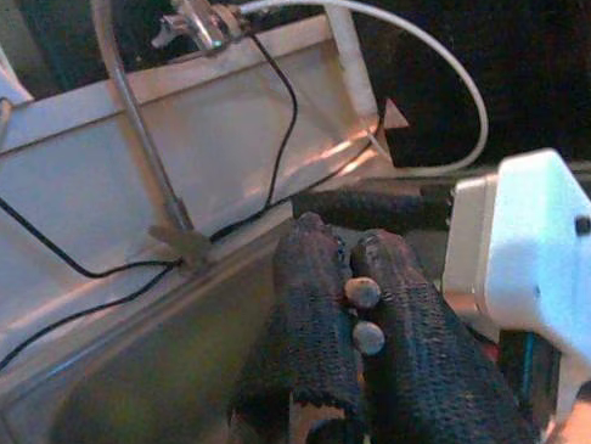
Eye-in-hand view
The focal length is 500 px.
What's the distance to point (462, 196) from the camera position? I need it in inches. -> I'd estimate 5.5 in.
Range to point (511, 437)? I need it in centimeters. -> 5.6 cm.
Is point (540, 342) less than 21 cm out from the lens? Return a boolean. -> True
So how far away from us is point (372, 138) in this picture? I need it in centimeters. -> Close to 69.5 cm.
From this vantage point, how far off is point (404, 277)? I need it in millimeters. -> 77 mm or so.
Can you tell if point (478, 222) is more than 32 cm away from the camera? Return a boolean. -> False
